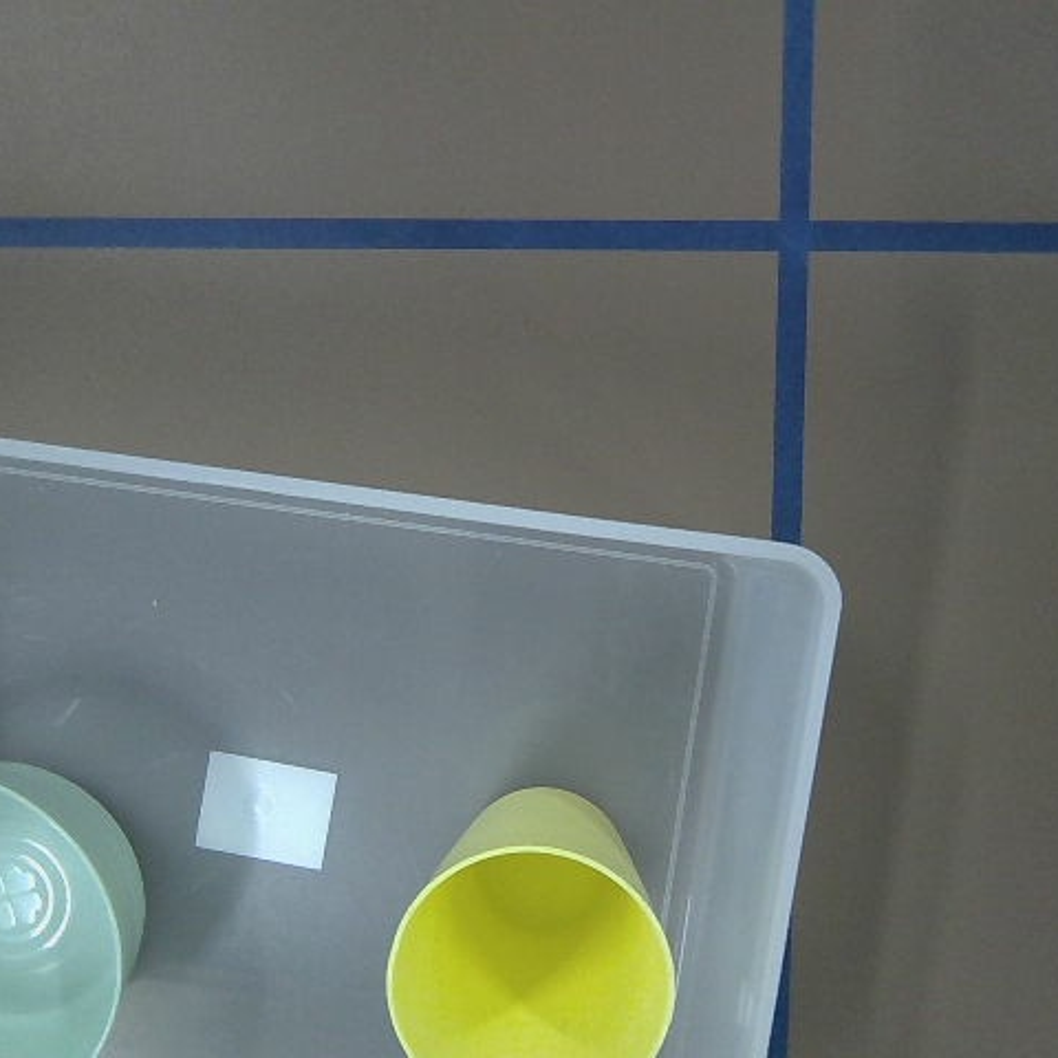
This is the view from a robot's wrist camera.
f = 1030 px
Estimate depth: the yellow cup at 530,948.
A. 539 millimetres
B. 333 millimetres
B.

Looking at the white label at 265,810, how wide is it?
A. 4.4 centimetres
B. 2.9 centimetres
A.

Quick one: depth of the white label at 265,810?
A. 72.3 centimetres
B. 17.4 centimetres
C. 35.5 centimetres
C.

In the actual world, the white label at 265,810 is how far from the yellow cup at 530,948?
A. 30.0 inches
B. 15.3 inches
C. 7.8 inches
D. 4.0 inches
D.

